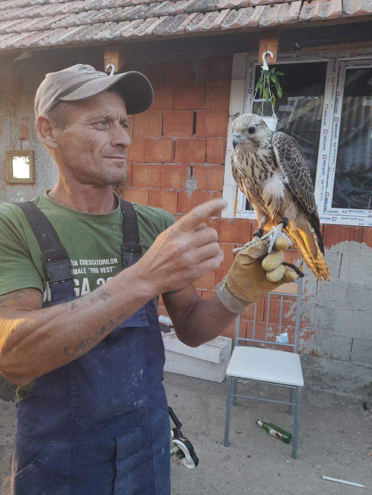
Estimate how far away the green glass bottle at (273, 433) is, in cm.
325.6
